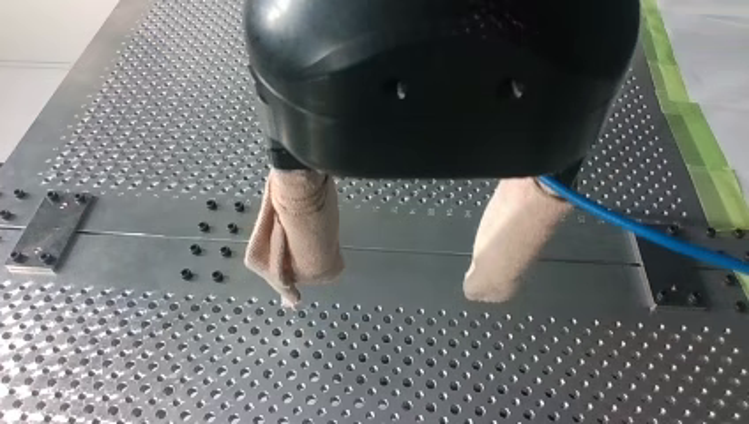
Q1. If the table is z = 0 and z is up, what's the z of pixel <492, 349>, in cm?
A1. 0.0 cm

